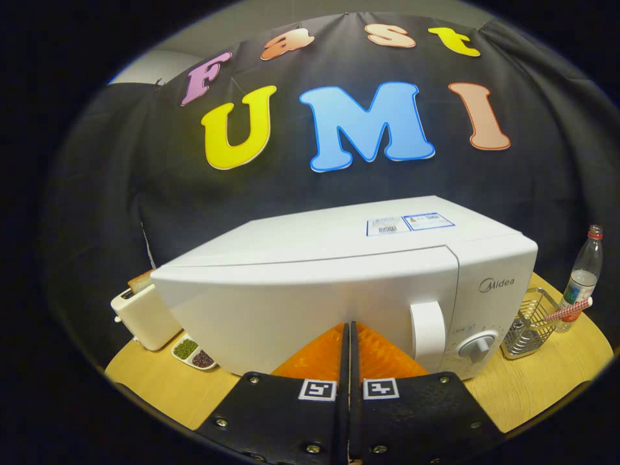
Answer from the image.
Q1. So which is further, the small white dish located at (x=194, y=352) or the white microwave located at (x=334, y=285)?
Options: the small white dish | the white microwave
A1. the small white dish

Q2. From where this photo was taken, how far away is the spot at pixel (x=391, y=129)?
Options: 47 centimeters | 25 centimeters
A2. 47 centimeters

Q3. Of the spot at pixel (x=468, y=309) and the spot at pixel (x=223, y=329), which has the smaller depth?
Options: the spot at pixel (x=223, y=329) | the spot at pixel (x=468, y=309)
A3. the spot at pixel (x=468, y=309)

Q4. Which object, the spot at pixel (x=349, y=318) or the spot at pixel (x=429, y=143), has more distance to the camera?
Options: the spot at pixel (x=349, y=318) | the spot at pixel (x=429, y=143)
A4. the spot at pixel (x=429, y=143)

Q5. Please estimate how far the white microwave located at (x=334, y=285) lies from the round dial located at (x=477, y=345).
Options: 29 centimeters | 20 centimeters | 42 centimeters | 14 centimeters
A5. 14 centimeters

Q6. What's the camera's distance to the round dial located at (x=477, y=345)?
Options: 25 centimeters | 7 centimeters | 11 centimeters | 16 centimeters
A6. 11 centimeters

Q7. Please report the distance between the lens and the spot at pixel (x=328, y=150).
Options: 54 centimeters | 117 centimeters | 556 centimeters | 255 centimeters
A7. 54 centimeters

